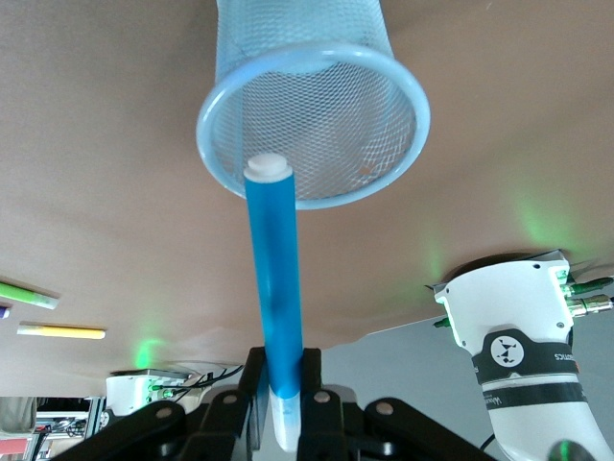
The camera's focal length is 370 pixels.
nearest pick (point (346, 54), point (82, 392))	point (346, 54)
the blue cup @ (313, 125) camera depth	176 mm
